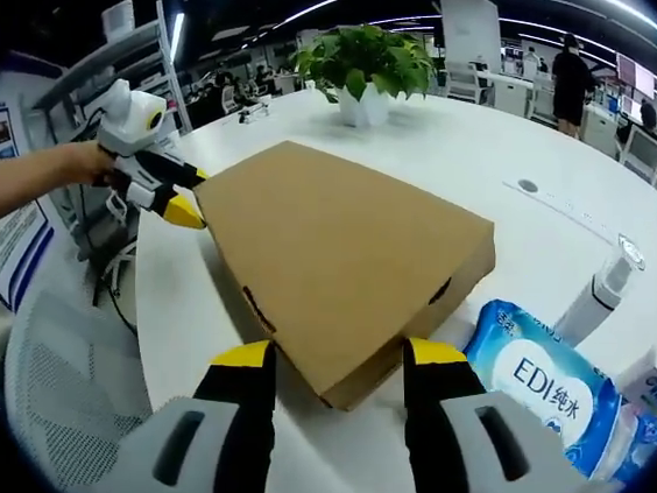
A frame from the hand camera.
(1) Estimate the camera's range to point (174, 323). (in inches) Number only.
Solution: 9.5
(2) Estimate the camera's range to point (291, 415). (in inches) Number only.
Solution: 6.2
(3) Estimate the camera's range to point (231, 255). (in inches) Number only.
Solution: 6.7
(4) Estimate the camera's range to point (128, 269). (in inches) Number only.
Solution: 63.1
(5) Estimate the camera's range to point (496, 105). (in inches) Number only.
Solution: 79.1
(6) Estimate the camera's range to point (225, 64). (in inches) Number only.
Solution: 183.3
